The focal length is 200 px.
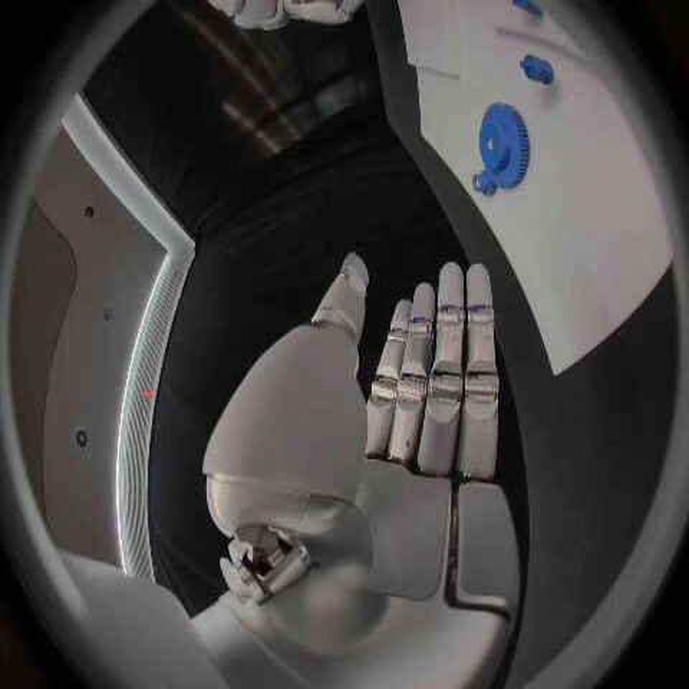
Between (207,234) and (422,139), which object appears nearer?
(422,139)

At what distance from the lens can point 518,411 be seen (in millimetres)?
161

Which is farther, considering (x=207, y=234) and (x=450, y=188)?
(x=207, y=234)

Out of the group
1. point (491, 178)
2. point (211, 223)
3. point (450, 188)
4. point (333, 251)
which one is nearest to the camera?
point (491, 178)

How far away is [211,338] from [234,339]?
20.5 centimetres

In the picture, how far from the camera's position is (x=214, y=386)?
0.823 meters

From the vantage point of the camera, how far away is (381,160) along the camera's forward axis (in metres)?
0.975

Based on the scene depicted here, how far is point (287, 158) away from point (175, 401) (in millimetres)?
1463

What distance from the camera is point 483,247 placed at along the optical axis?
0.198 metres

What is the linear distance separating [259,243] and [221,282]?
311 mm

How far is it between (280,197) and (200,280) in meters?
0.751

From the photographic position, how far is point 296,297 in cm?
83.0

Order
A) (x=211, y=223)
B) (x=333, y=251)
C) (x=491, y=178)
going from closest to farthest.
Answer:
(x=491, y=178) < (x=333, y=251) < (x=211, y=223)

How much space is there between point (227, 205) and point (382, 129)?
1.255 metres

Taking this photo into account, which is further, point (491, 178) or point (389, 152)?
point (389, 152)

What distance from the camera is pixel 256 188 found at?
1176mm

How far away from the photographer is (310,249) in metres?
0.896

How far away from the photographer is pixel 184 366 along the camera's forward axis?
0.938 meters

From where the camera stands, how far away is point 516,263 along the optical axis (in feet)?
0.480

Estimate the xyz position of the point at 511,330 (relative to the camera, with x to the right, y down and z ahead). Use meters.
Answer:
(0.179, -0.011, 0.167)

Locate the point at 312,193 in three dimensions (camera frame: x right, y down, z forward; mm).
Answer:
(-213, -728, 1035)

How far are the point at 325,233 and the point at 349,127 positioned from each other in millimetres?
705

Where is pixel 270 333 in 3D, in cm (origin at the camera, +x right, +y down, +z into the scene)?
(-33.6, -3.4, 81.3)
